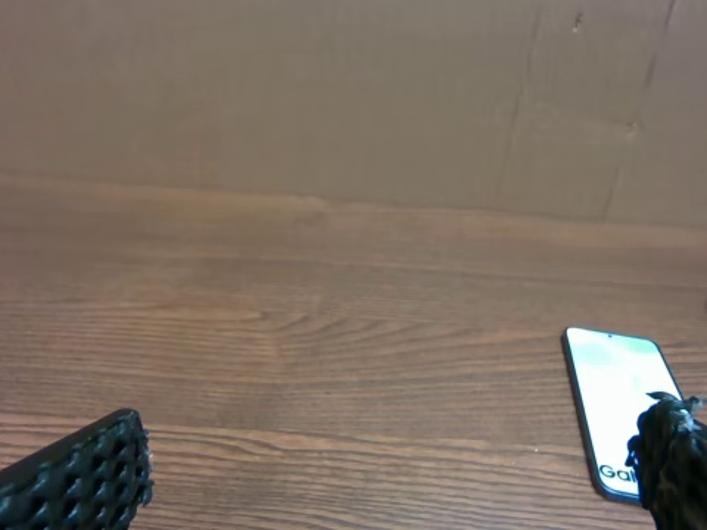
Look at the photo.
How far must the end effector move forward until its tips are level with the phone near (617, 367)?
A. 223 mm B. 453 mm C. 156 mm D. 318 mm
=> A.
My fingers vs the phone near (617, 367): how far apart, left to right?
A. left 183 mm B. right 183 mm
=> B.
